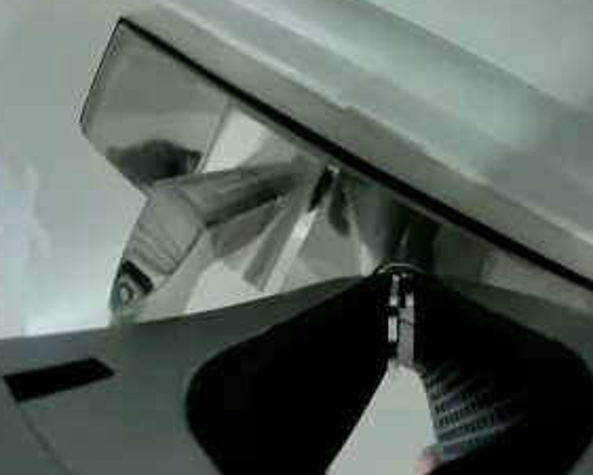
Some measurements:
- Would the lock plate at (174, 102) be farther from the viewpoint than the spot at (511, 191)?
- yes
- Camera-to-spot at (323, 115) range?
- about 12.5 centimetres
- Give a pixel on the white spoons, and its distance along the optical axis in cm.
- I don't see the white spoons anywhere in the frame.
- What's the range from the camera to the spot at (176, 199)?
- about 9.1 centimetres
